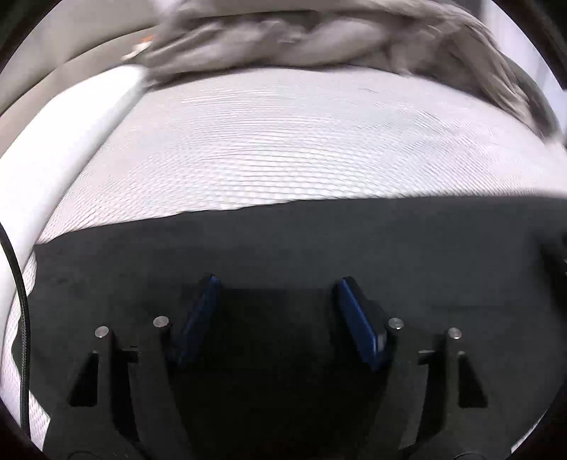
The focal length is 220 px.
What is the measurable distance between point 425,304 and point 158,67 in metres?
0.729

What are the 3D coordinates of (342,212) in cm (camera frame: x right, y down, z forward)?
(5.2, -1.2, 16.9)

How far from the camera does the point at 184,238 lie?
157 millimetres

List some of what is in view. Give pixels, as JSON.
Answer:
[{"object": "black braided cable", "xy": [24, 318]}, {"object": "fine woven mesh texture", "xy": [284, 142]}]

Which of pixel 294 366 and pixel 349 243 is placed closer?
pixel 294 366

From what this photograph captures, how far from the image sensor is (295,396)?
9.4 cm

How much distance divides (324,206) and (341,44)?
1.644ft

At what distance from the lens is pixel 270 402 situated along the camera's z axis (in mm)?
91

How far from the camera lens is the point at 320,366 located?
0.341 feet

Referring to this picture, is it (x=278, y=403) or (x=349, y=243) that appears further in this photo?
(x=349, y=243)

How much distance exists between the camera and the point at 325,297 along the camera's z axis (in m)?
0.130

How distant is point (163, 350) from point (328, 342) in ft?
0.298

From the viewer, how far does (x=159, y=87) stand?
44.4 cm

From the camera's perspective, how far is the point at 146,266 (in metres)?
0.142

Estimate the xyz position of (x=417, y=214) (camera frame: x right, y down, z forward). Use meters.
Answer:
(0.124, -0.011, 0.164)

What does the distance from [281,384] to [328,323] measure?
4.6 cm

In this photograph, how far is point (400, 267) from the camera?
0.452ft
